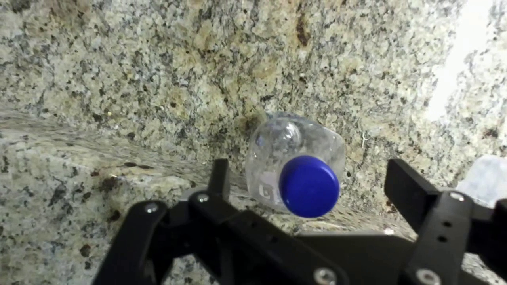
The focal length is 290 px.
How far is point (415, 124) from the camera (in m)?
0.32
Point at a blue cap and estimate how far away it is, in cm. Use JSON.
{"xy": [309, 183], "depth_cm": 14.5}
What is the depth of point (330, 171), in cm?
14.6
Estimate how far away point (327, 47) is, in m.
0.31
